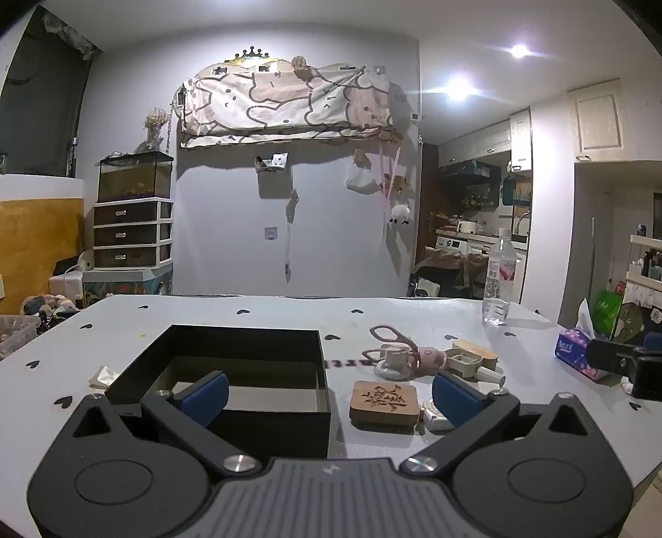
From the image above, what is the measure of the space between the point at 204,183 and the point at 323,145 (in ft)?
1.836

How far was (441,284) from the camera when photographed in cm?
138.6

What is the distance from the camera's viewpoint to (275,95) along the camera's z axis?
1.136m

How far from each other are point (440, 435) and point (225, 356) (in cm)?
27.8

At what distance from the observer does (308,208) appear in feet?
4.352

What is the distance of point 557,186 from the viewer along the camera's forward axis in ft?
4.891

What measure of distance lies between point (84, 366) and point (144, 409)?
420 mm

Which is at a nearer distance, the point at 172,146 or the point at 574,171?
the point at 172,146

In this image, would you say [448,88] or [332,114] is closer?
[332,114]

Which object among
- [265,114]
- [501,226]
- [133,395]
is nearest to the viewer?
[133,395]

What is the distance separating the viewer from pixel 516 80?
129.9 centimetres

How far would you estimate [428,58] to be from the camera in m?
1.321

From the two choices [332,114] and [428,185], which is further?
[428,185]

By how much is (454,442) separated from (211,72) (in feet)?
5.280

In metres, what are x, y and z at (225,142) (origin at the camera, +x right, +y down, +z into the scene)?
(-0.454, -0.690, 1.159)

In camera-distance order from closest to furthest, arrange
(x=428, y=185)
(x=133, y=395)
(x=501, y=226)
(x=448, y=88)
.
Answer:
(x=133, y=395) < (x=448, y=88) < (x=501, y=226) < (x=428, y=185)

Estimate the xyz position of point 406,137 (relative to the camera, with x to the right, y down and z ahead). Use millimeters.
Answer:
(357, -762, 1260)

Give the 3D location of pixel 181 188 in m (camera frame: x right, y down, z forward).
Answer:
(-0.680, -0.517, 1.228)

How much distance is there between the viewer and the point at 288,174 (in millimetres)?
1271

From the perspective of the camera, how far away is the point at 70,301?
903 millimetres

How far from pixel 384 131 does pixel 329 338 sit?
108.6 cm

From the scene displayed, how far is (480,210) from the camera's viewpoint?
3.178m

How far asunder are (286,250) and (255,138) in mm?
528
